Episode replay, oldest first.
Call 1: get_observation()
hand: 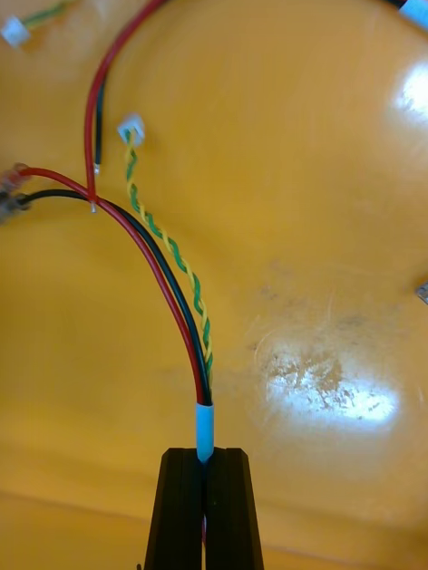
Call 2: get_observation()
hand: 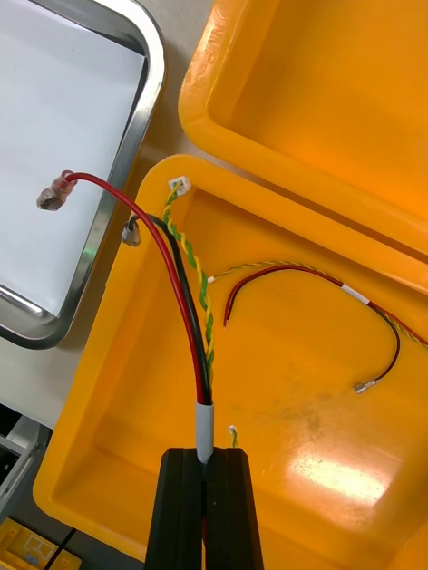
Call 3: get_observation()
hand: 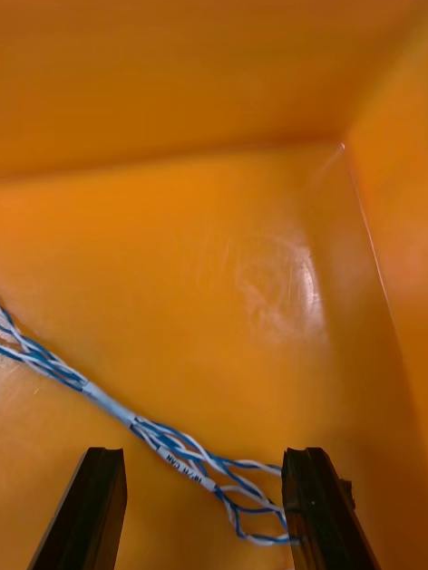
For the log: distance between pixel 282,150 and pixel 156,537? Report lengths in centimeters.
Roughly 14.2cm
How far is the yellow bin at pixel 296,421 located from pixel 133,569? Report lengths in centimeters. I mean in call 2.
Roughly 174.6cm
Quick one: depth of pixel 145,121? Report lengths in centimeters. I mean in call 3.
Roughly 11.4cm
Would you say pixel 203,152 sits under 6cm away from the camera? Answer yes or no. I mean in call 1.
No
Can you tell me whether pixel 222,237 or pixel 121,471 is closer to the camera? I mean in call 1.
Pixel 222,237
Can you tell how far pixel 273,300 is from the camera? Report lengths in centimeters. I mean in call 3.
Roughly 12.9cm
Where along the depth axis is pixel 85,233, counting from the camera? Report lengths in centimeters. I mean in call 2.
Roughly 28.1cm
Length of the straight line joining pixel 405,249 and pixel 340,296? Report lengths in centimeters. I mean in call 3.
Roughly 2.7cm
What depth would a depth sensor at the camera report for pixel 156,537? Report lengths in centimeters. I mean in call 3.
Roughly 11.1cm
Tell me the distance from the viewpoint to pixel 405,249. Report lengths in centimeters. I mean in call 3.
Roughly 12.1cm
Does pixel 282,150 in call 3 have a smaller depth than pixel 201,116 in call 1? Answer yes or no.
No
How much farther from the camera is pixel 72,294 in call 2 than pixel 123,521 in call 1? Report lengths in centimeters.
7.8cm
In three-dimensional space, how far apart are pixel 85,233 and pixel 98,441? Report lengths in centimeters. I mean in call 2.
Roughly 20.2cm
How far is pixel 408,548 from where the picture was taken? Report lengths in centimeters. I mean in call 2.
Roughly 32.4cm
